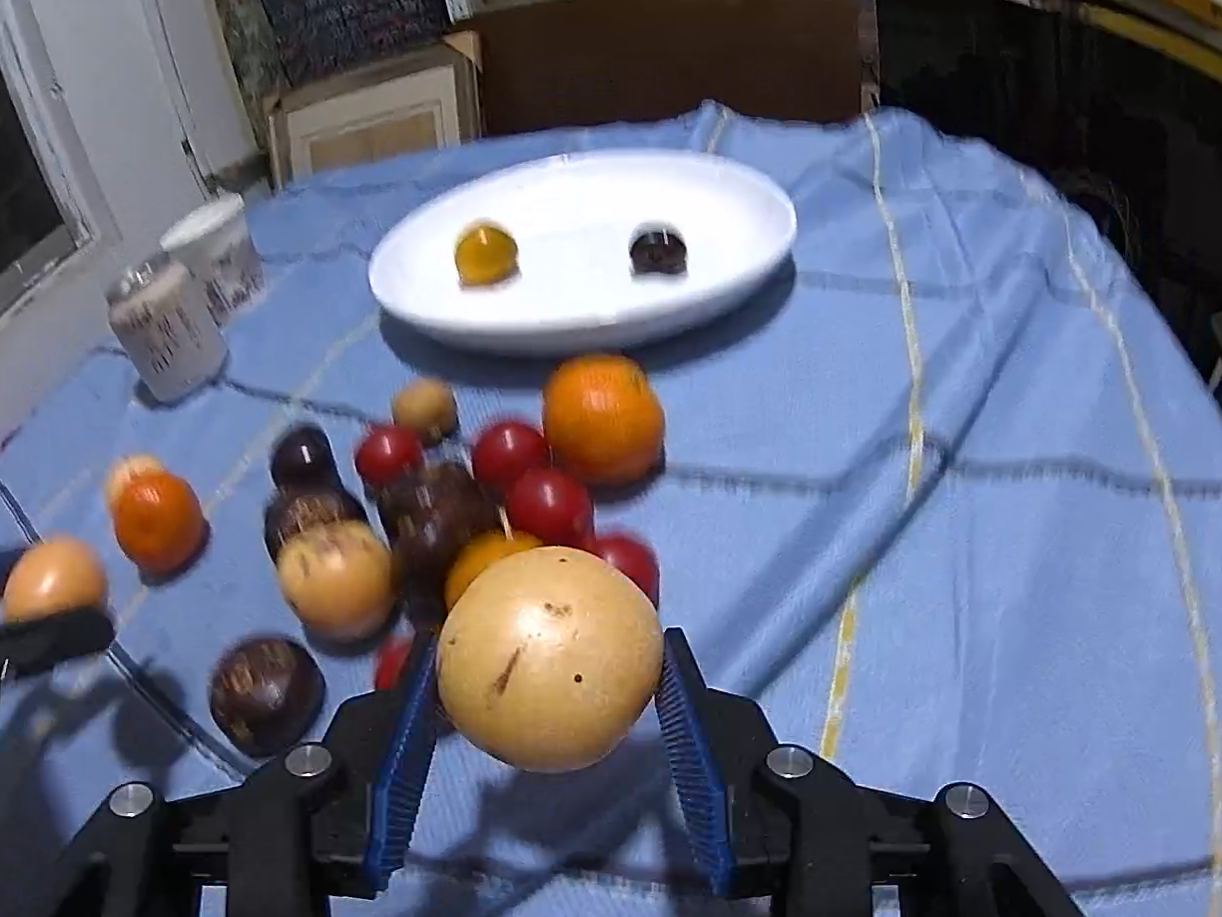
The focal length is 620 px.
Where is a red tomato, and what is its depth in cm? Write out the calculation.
Pixel: (511, 447)
Edges: (473, 473), (539, 431)
Size in pixels = √((539 - 473)² + (473 - 431)²) = 78 px
Physical size ≈ 2.9 cm
Depth = focal length · physical size / size in pixels = 620 · 2.9 / 78 = 23.1 cm
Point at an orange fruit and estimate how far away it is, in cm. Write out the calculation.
Pixel: (600, 407)
Edges: (604, 356), (604, 483)
Size in pixels = 483 - 356 = 127 px
Physical size ≈ 4.8 cm
Depth = focal length · physical size / size in pixels = 620 · 4.8 / 127 = 23.4 cm
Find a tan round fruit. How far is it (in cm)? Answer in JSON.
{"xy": [550, 649], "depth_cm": 9.9}
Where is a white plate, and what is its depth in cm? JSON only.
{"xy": [573, 212], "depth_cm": 41.4}
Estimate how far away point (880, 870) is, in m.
0.060
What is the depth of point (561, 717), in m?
0.097
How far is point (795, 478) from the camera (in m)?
0.224
